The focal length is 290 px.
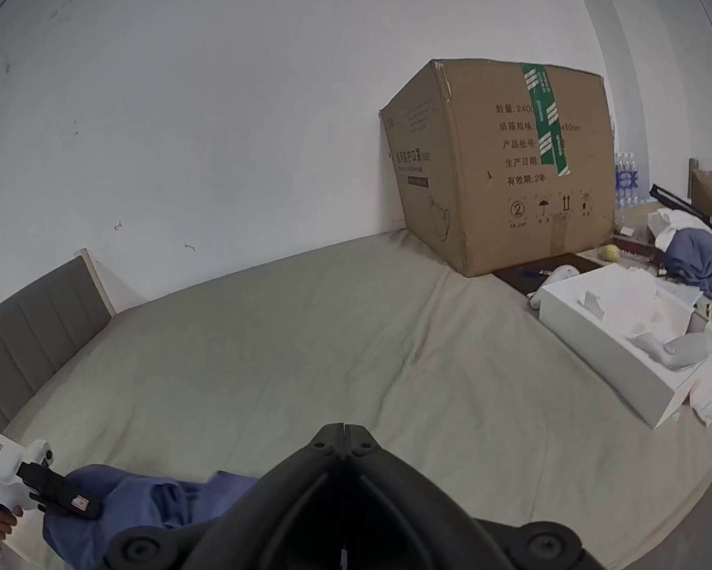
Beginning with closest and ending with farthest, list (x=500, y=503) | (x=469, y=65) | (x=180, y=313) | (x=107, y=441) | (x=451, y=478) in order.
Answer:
(x=500, y=503) → (x=451, y=478) → (x=107, y=441) → (x=469, y=65) → (x=180, y=313)

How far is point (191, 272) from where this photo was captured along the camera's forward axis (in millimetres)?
1189

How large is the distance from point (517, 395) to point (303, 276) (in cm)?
71.5

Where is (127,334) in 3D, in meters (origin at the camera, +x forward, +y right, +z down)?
(0.834, -0.819, 0.165)

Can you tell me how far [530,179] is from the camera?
58.3 centimetres

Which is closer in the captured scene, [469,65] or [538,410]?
[538,410]

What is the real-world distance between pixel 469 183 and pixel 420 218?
38.1cm

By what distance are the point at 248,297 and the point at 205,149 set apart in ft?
2.217

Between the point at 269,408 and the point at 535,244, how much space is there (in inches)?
27.16

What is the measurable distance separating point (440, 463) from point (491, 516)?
83 millimetres

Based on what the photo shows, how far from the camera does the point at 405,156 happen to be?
36.35 inches

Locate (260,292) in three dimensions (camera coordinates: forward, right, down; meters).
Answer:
(0.866, -0.291, 0.021)

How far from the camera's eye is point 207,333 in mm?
682

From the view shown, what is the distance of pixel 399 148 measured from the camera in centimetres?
96.6

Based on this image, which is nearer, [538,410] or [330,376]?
[538,410]

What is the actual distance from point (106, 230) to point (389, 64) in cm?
146.4

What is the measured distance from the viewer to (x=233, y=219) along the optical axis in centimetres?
113.8

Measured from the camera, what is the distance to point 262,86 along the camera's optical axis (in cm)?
95.8

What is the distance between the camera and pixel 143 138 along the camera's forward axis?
37.23 inches

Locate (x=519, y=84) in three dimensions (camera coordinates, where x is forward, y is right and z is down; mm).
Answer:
(499, 371, -453)

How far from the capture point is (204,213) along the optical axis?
1.112 m

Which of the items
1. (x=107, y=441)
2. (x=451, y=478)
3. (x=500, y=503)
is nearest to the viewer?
(x=500, y=503)

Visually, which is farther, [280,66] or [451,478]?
[280,66]
